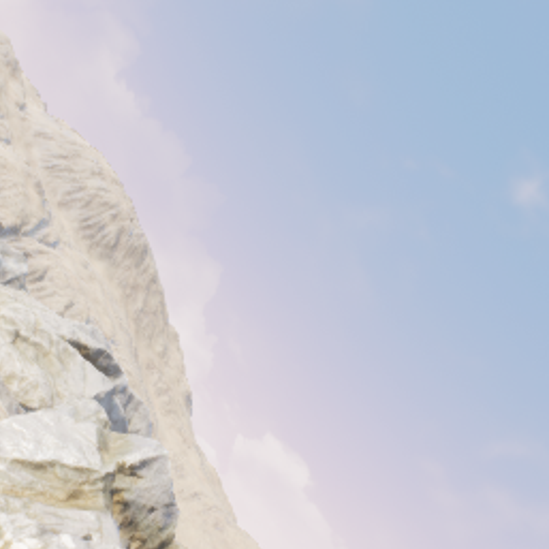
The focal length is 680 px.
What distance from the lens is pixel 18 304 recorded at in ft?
129

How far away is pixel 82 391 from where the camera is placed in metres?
37.8

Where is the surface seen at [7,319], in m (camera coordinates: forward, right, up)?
(37.32, -15.35, -2.62)

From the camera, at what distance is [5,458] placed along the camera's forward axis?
90.1 ft

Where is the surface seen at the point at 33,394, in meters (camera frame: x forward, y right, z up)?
(34.48, -12.90, -6.37)

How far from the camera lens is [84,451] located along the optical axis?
29.8 m

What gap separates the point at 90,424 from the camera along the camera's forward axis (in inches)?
1236

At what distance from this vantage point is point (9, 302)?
39.2 m

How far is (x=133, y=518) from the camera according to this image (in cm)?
3027

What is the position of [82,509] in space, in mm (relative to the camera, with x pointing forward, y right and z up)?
(27497, -8267, -10001)

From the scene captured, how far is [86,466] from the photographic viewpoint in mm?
28955

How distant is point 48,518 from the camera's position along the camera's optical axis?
84.7 ft
